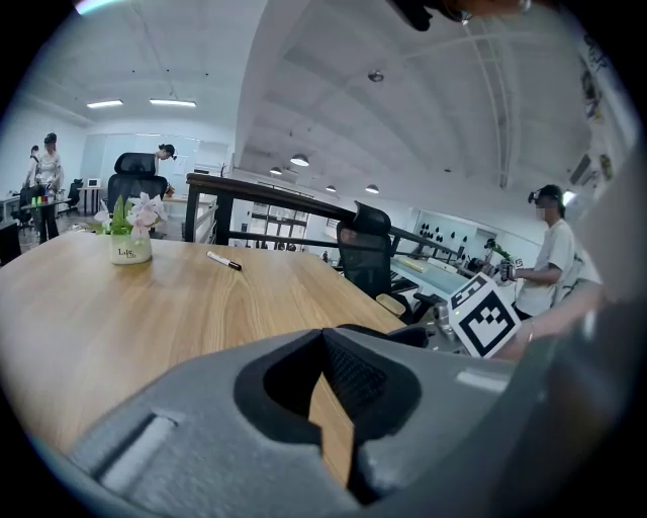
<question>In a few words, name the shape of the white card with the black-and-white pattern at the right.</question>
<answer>Square</answer>
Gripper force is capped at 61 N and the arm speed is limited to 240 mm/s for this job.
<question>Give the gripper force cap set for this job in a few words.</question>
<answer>61 N</answer>
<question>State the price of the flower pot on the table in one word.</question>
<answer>Unknown</answer>
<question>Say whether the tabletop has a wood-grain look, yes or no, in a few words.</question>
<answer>Yes, it does.</answer>
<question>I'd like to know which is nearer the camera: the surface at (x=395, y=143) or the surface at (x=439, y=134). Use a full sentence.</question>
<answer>Comparing the surface at (x=395, y=143) with the surface at (x=439, y=134), the nearer to the camera is the surface at (x=439, y=134).</answer>
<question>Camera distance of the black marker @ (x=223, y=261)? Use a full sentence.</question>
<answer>The camera sees the black marker @ (x=223, y=261) at a depth of 1.3 feet.</answer>
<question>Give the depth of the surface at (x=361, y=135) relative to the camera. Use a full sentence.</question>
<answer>The camera is separated from the surface at (x=361, y=135) by 11.5 feet.</answer>
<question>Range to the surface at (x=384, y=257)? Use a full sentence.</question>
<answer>The surface at (x=384, y=257) lies at roughly 3.2 feet from the camera.</answer>
